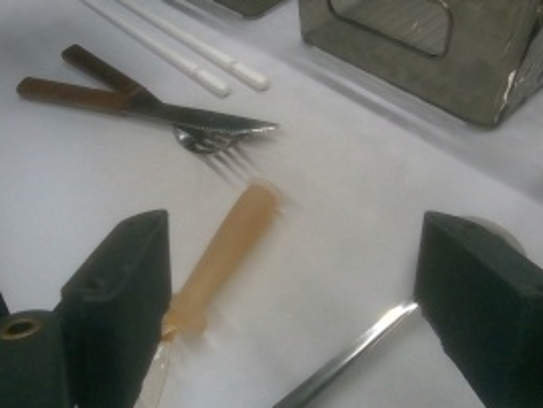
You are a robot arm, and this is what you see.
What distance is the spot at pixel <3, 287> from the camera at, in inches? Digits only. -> 8.4
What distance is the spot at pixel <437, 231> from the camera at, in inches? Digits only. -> 3.7
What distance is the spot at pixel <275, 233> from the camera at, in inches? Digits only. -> 8.5
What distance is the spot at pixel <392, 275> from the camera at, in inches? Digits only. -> 7.7
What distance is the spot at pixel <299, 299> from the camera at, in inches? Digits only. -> 7.6
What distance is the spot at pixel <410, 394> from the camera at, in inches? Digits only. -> 6.4
